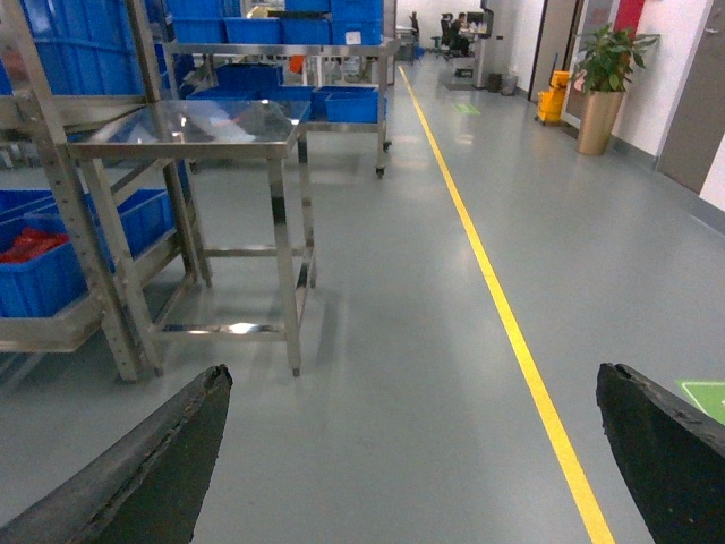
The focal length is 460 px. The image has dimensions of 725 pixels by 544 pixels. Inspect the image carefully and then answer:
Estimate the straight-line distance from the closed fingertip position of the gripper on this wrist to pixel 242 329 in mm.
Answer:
1415

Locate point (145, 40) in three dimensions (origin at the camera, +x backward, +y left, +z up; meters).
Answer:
(-1.521, 0.759, 0.816)

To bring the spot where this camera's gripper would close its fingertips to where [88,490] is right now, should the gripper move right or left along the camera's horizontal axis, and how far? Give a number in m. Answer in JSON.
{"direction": "left", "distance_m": 0.049}

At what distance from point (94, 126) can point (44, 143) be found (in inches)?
9.35

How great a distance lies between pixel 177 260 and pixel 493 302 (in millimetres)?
1488

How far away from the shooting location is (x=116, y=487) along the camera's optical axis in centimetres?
6.5

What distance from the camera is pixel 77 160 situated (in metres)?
1.126

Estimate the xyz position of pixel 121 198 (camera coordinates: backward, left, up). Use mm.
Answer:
(-1267, 697, 235)

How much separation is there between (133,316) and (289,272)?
55.0 centimetres

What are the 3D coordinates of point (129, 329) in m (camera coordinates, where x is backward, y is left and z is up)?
(-1.432, 0.762, -0.147)

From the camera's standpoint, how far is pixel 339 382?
151.1cm

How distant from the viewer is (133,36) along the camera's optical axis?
1513 millimetres

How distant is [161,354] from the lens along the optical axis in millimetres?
1525

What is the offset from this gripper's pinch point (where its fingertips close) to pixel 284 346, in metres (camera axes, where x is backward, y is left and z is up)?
(-1.571, 0.326, -0.210)

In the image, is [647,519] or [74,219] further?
[74,219]

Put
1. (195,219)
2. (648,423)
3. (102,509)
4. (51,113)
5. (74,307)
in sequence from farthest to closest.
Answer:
(195,219) → (74,307) → (51,113) → (648,423) → (102,509)

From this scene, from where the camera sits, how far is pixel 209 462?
9.1 centimetres

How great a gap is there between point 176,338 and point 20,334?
0.392 meters

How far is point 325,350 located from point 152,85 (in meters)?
1.120

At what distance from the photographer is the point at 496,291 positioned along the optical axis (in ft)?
6.633

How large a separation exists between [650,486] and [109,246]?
141.8 cm

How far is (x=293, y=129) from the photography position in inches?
49.07

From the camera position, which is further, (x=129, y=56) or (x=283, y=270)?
(x=129, y=56)

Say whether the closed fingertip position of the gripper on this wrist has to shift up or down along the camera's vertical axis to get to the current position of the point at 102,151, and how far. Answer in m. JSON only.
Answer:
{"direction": "up", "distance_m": 0.346}

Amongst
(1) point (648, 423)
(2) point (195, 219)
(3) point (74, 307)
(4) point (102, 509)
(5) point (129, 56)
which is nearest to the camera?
(4) point (102, 509)

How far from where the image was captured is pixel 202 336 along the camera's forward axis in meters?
1.434

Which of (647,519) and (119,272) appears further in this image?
(119,272)
